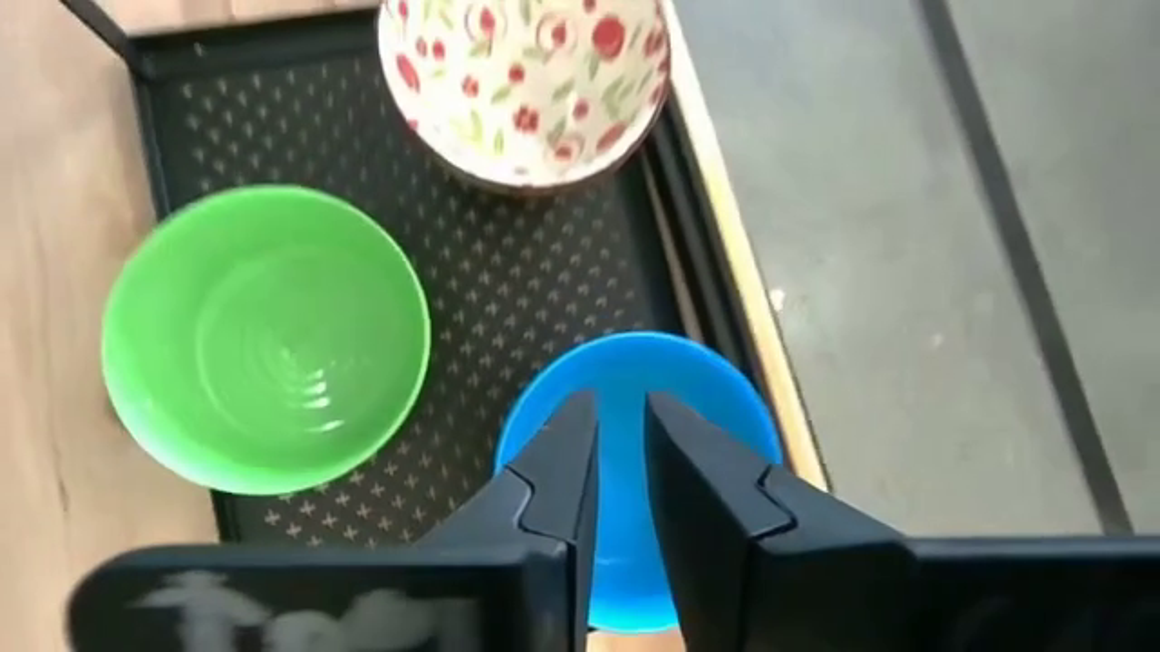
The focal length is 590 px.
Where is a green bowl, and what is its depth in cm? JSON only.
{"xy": [265, 339], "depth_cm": 26.9}
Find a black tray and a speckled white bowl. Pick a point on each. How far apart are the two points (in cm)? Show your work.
Black tray: at (528, 272), depth ≈ 30.1 cm
Speckled white bowl: at (522, 82), depth ≈ 28.5 cm
Offset in the image plane ≈ 9.0 cm
Depth offset = 30.1 - 28.5 = 1.6 cm
Straight-line distance = √(offset in the image plane² + depth offset²) = √(9.0² + 1.6²) = 9.1 cm
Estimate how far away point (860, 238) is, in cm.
127.0
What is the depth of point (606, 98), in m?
0.278
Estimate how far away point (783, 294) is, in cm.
122.0
